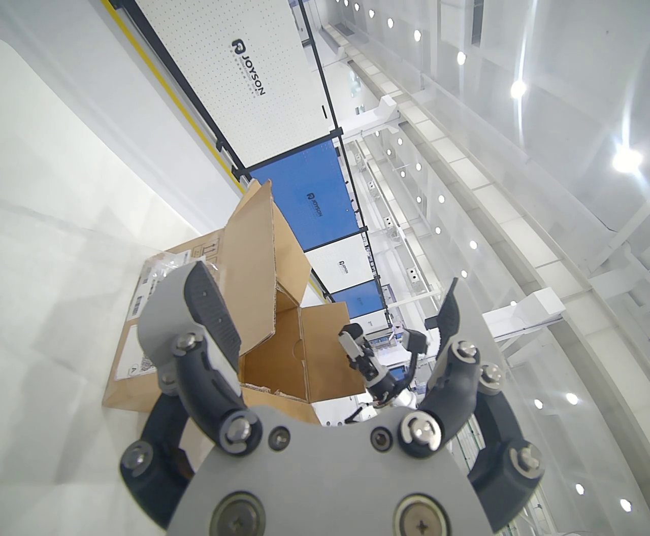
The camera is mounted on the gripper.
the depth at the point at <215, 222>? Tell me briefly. The range from the camera to the point at <215, 222> is 1875 mm.
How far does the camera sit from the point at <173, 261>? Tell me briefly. Seen from the camera, the point at <173, 261> lies at a depth of 375 mm.
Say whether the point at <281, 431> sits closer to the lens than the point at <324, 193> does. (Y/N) Y
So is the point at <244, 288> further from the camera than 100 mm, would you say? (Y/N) Y
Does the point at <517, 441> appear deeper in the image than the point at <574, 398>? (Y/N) N
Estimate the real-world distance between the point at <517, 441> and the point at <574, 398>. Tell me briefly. The point at <574, 398> lies at a distance from the point at <517, 441> of about 6444 mm.
